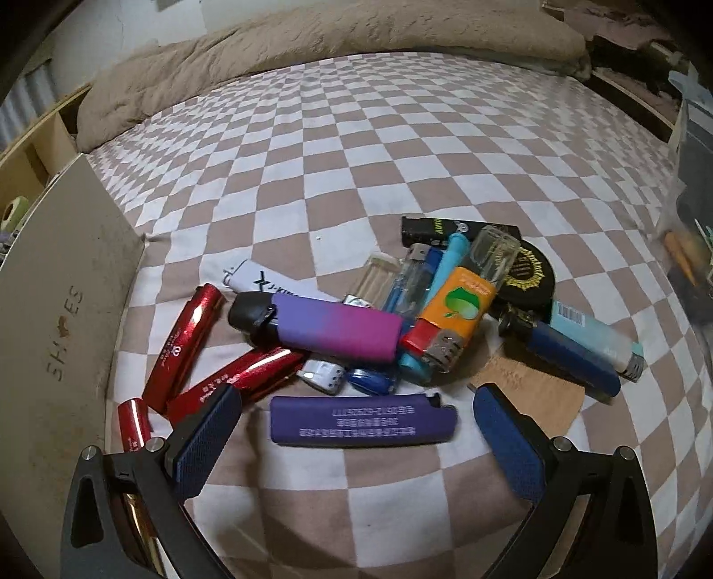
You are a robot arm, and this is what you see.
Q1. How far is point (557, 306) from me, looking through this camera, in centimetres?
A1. 12.0 centimetres

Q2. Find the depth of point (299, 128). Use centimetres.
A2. 27.5 centimetres

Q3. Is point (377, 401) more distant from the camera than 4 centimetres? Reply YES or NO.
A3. YES

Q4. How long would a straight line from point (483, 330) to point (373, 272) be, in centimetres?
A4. 6.6 centimetres

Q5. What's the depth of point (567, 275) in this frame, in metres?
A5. 0.140 metres

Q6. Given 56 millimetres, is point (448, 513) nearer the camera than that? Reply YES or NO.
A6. NO

